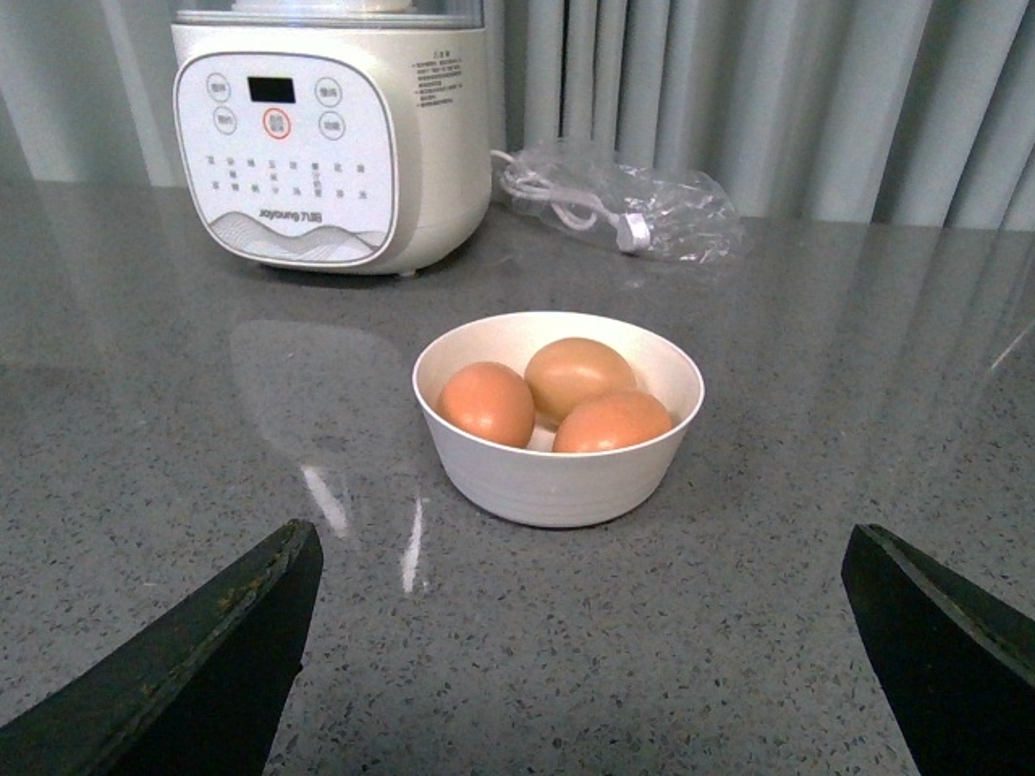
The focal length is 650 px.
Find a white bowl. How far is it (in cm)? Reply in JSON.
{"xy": [534, 485], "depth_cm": 22.7}
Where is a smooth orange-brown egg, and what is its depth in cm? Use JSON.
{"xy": [573, 371], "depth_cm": 27.9}
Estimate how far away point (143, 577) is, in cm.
22.6
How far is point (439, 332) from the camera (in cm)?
40.3
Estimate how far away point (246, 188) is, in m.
0.417
